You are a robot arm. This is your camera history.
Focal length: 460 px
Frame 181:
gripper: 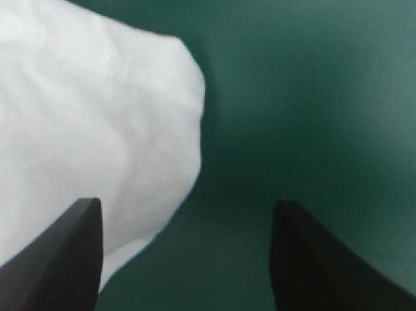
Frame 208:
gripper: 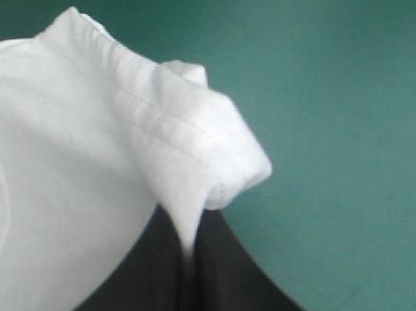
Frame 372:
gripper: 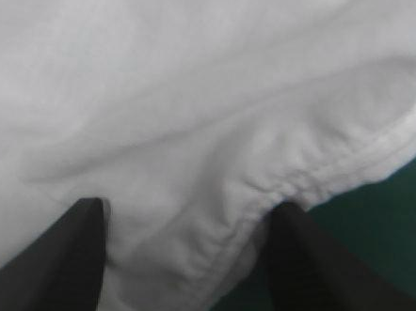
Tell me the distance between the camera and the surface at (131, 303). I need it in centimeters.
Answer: about 13.0 cm
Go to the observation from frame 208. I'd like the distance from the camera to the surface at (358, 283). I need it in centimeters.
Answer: about 30.0 cm
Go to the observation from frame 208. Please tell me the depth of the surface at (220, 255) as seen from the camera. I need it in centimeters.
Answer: about 9.2 cm
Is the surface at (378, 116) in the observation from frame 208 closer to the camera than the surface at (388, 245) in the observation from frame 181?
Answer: no
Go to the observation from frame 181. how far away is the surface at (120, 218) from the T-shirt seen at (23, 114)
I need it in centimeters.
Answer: about 5.0 cm
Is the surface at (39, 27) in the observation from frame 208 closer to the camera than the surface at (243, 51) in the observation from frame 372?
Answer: no
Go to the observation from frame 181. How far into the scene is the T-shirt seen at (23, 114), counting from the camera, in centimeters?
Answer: about 15.9 cm
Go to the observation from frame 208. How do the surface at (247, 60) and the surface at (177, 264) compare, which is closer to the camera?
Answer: the surface at (177, 264)
